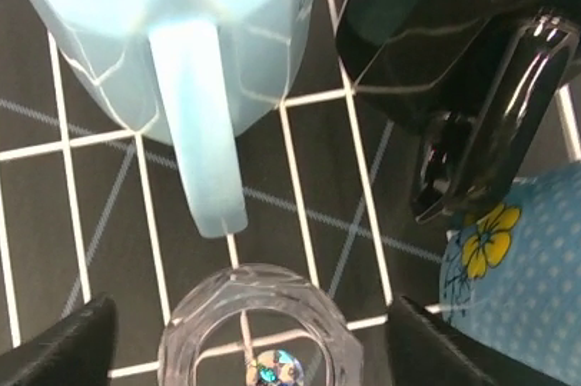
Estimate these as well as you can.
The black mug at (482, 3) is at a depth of 5 inches.
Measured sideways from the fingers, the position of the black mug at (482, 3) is 2 inches to the right.
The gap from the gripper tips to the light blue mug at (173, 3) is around 3 inches.
